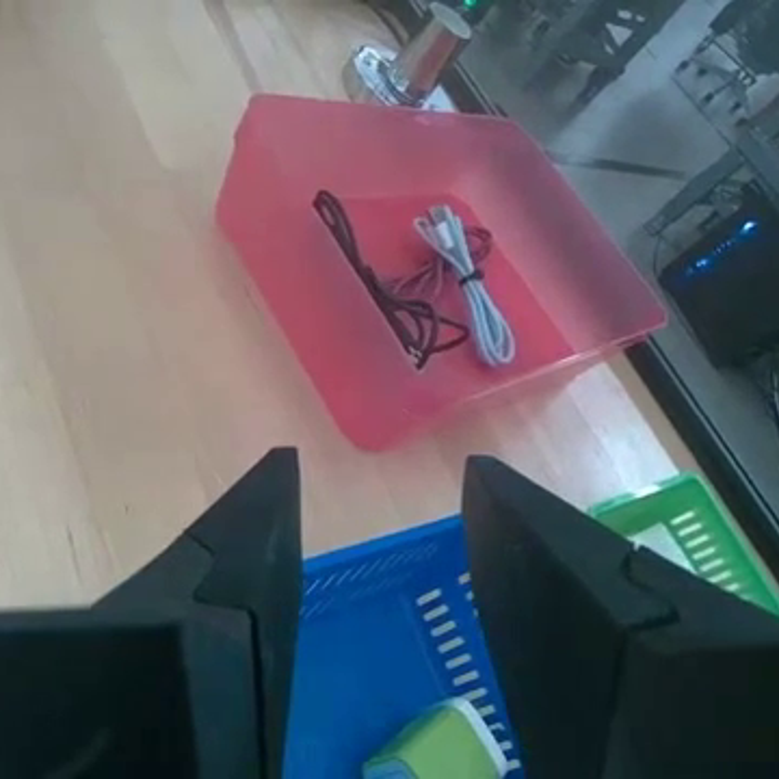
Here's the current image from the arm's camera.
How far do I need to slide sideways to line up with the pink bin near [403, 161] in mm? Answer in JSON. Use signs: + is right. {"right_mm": 36}
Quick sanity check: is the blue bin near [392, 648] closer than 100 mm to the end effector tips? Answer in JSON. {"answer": false}
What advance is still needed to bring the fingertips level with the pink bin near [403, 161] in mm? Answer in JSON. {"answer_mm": 397}
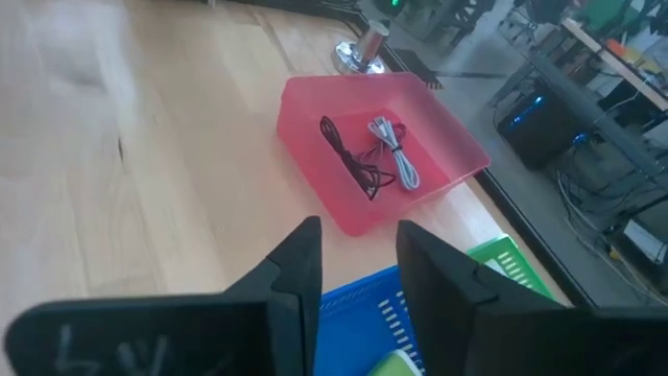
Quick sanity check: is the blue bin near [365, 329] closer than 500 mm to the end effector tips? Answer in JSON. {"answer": true}
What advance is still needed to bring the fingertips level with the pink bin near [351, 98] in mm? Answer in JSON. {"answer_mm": 392}
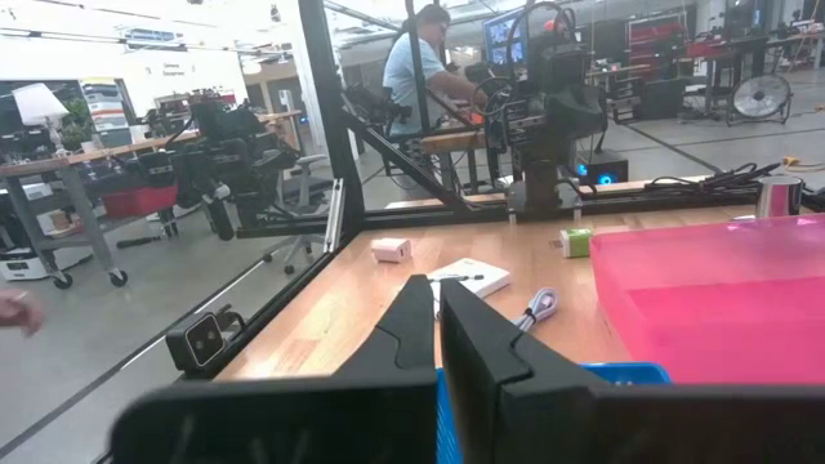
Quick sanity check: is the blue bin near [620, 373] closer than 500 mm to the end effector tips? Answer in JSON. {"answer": true}
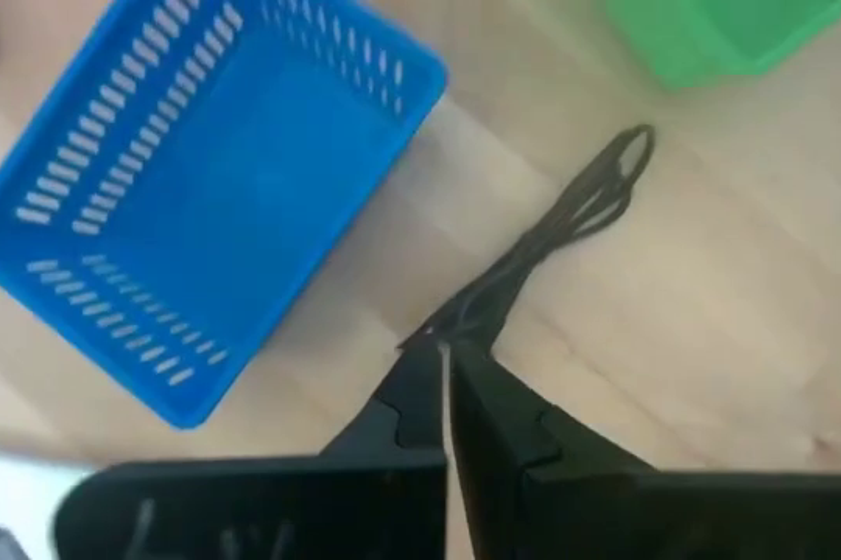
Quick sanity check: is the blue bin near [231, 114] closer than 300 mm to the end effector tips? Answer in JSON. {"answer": true}
